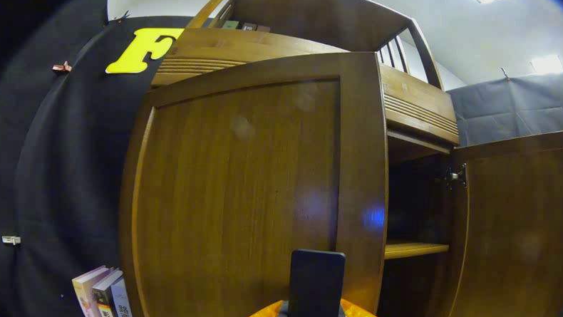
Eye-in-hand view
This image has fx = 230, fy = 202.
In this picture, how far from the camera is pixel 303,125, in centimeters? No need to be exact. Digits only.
18

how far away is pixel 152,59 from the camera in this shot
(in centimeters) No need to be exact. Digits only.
71

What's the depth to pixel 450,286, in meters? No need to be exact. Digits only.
0.29

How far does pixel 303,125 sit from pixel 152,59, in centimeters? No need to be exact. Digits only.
86

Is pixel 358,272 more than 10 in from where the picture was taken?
No

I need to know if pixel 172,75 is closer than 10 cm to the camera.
No

